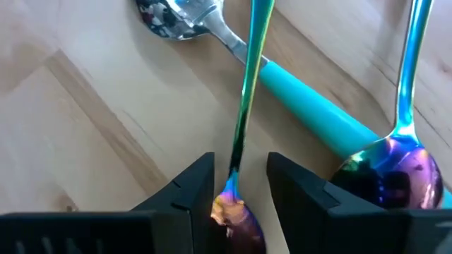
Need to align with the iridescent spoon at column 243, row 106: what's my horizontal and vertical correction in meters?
left by 0.003m / up by 0.027m
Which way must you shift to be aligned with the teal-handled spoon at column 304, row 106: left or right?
right
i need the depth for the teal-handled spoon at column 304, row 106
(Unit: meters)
0.099m
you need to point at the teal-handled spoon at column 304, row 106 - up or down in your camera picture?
up
